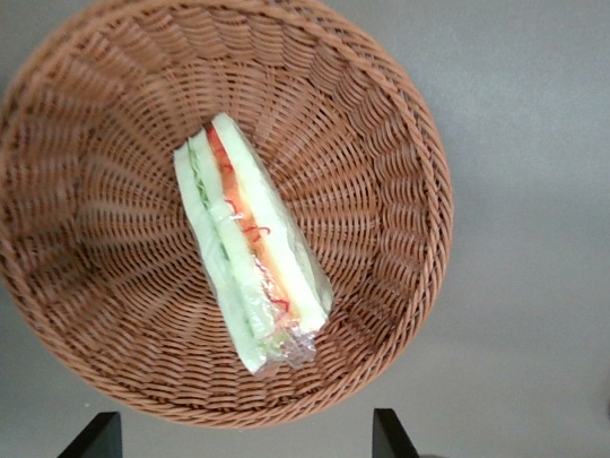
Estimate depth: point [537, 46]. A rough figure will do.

Close to 0.31 m.

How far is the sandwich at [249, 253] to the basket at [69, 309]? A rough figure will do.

Roughly 0.16 m in a straight line.

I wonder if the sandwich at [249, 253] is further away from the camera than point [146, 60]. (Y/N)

N.

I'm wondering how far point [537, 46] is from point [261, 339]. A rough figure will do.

Roughly 0.28 m.

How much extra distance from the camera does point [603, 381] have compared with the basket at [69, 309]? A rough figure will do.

Just about 0.08 m.

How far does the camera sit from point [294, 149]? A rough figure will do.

It's roughly 0.31 m from the lens.

